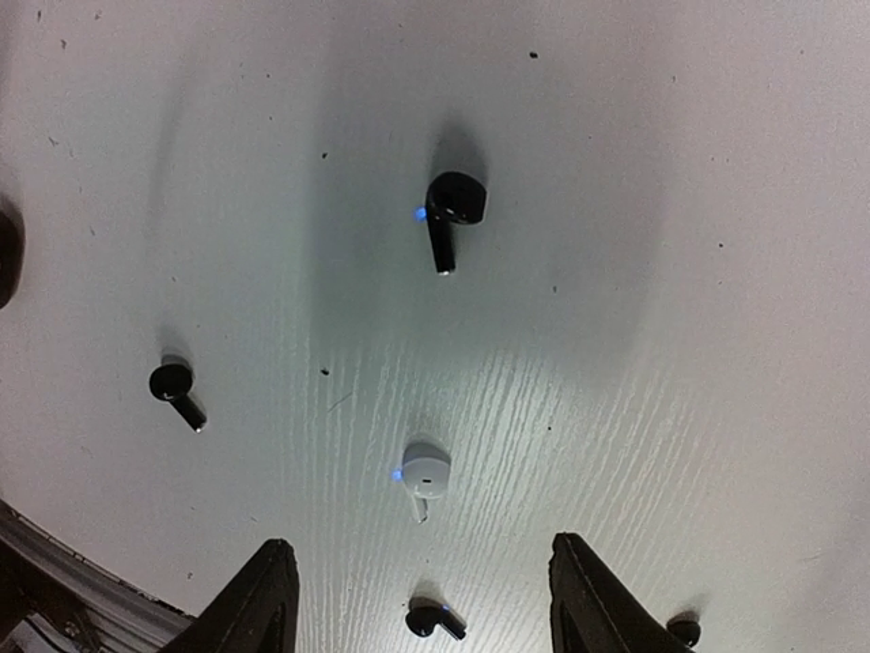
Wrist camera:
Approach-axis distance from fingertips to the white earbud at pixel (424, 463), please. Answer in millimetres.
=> 66
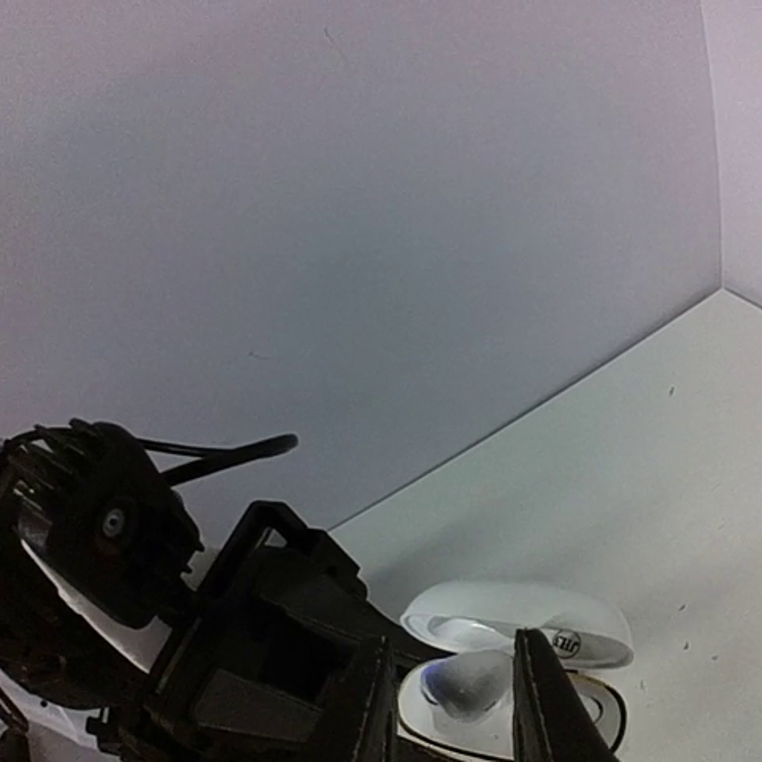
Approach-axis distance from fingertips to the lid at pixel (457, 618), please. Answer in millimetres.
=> 19
